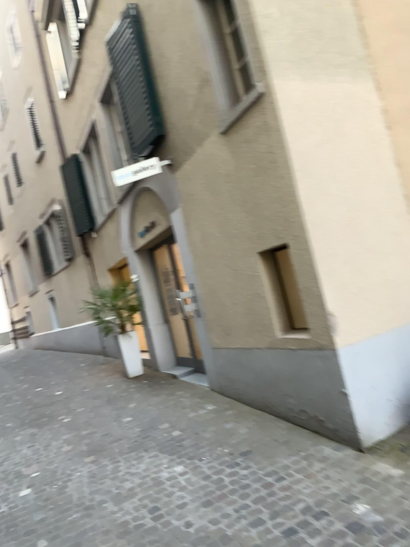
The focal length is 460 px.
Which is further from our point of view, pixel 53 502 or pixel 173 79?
pixel 173 79

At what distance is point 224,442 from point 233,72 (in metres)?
3.19

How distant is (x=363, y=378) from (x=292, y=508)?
107 cm

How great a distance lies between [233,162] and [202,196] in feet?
2.49

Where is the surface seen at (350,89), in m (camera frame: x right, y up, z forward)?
(1.15, 1.45, 3.66)

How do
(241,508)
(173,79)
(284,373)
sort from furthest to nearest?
(173,79), (284,373), (241,508)

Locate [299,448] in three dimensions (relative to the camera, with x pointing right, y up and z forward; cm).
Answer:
(69, -131, 340)

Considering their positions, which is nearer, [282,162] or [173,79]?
[282,162]

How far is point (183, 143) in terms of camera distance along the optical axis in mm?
4887

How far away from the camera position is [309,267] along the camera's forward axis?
3309 mm

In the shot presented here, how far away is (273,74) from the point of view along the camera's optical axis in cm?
335

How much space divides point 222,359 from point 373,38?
3.32 metres

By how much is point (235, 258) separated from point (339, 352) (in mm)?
1462

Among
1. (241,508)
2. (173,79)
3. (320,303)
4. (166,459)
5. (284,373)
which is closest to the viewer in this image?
(241,508)

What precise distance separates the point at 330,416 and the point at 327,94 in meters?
2.45

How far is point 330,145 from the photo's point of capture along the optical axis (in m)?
3.49

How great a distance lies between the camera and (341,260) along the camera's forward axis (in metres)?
3.35

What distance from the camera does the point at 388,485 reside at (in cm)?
268

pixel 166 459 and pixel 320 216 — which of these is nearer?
pixel 320 216

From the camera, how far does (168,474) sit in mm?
3398

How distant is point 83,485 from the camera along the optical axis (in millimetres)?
3523

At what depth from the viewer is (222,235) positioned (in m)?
4.48

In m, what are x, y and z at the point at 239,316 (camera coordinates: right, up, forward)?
(0.32, -0.43, 4.45)
